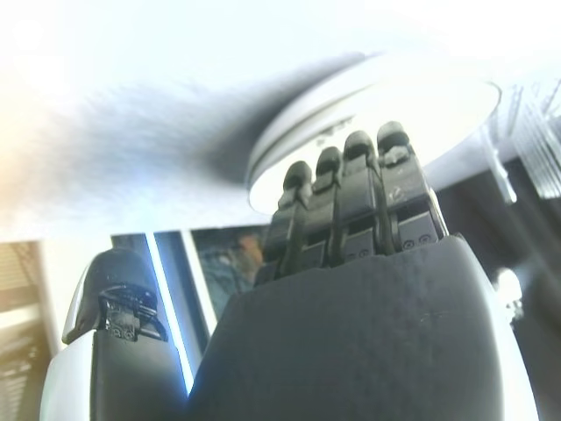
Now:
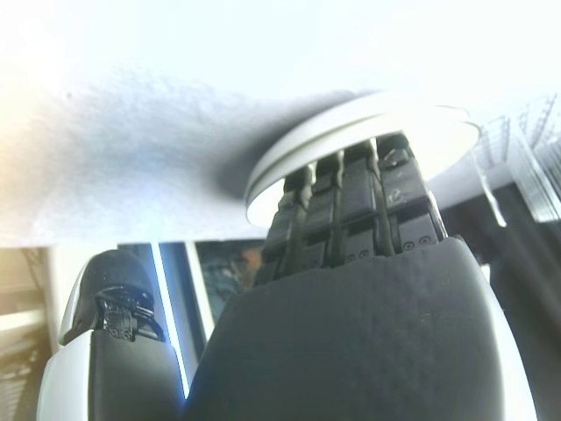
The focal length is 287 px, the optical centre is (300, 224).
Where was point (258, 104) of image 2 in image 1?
[259, 70]
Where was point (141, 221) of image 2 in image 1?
[134, 210]
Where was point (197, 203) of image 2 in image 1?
[193, 188]
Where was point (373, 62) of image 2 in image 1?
[388, 17]
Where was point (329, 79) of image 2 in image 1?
[338, 38]
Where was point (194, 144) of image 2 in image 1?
[188, 119]
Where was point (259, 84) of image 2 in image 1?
[261, 44]
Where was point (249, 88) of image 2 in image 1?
[249, 49]
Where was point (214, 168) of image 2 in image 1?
[210, 148]
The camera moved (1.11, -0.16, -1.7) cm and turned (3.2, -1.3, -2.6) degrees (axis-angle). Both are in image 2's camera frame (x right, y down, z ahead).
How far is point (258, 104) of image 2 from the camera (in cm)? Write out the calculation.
Same point in image 1: (259, 70)
Lens distortion: small
Corrected for the turn = (259, 70) rotated by (-3.2, 1.3, 2.6) degrees = (273, 89)
Shift in x = 273 − 258 = 15 px
Pixels from centre = 273 − 300 = -27 px
Depth = (focal length × move right − pixels from centre × move ahead) / shift = (287 × 1.11 − (-27) × (-1.7)) / 15 = (318.57 − 45.9) / 15 = 272.67 / 15 = 18.2 cm
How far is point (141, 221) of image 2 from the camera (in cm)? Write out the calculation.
Same point in image 1: (134, 210)
Lens distortion: small
Corrected for the turn = (134, 210) rotated by (-3.2, 1.3, 2.6) degrees = (143, 219)
Shift in x = 143 − 141 = 2 px, too small to triangulate
Estimated depth ≈ 27.2 cm
